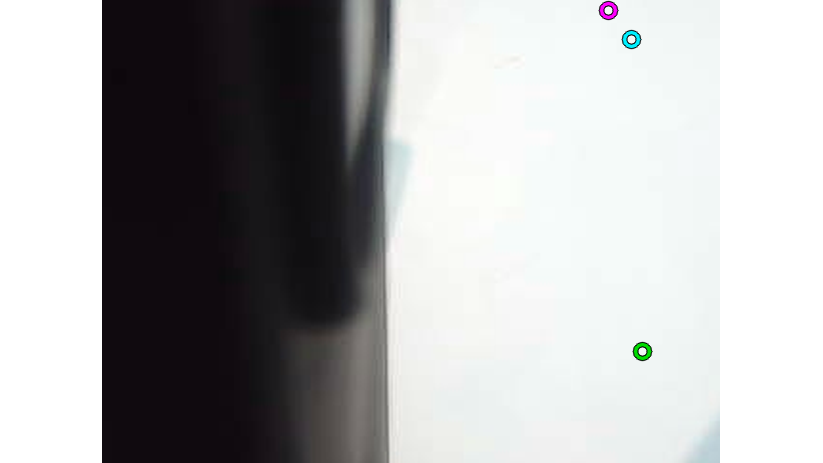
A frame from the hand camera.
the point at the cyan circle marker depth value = 386 millimeters
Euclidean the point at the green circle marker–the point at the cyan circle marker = 154 millimeters
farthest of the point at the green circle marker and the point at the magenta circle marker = the point at the magenta circle marker
